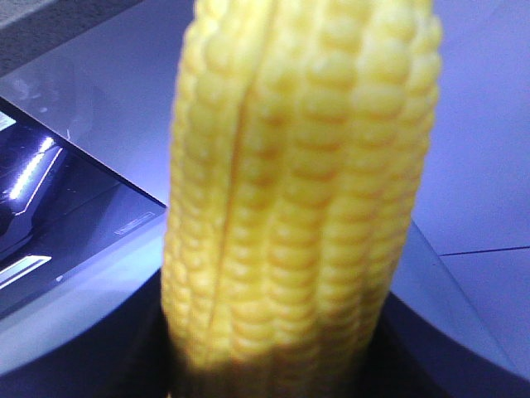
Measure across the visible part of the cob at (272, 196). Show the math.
Actual size ~ 4.7 cm
Edge pixels: (170, 189), (411, 206)
Size in pixels = sqrt((411 - 170)**2 + (206 - 189)**2) = 242 px
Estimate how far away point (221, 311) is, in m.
0.076
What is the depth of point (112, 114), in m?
0.518
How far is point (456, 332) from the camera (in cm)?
106.5
